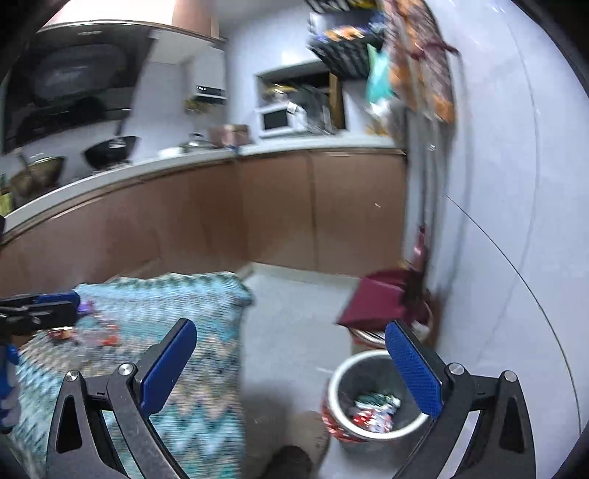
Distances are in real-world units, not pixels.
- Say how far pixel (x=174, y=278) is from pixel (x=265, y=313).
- 65.8 cm
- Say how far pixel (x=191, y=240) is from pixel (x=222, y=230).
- 22.7 cm
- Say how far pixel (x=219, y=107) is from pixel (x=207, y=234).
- 134.3 cm
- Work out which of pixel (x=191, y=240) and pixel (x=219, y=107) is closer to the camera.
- pixel (x=191, y=240)
